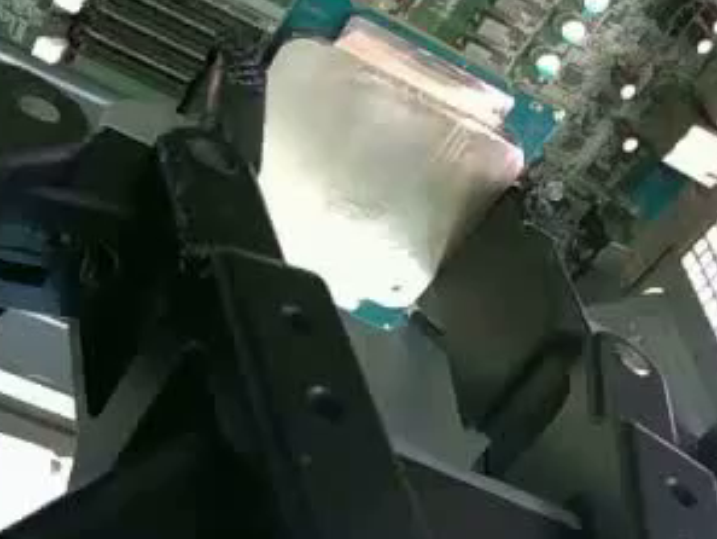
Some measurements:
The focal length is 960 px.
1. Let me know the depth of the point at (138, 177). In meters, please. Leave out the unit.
0.108
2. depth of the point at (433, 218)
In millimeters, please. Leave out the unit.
150
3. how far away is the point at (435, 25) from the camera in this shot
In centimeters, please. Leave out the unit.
32.2
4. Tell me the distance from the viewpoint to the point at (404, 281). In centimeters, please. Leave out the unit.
15.3
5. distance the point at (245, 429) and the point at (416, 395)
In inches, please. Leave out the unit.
9.5
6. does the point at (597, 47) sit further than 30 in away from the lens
No
